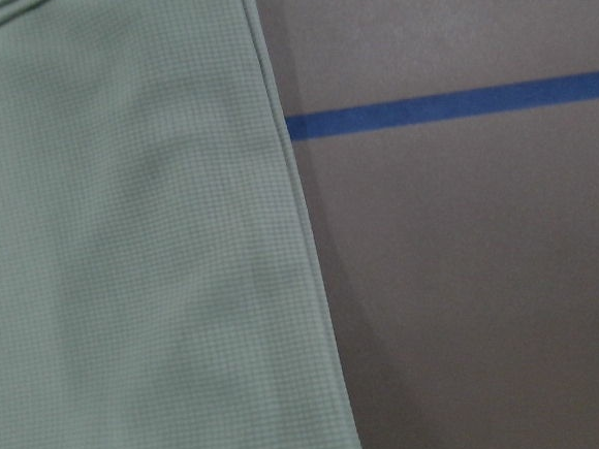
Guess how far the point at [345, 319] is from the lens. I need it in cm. 17.6 centimeters
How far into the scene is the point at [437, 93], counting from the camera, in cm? 17.8 centimeters
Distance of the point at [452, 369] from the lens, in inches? 6.7 inches
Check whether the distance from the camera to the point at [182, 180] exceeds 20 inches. no
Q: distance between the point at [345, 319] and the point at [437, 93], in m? 0.091 meters
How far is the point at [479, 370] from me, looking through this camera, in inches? 6.7 inches
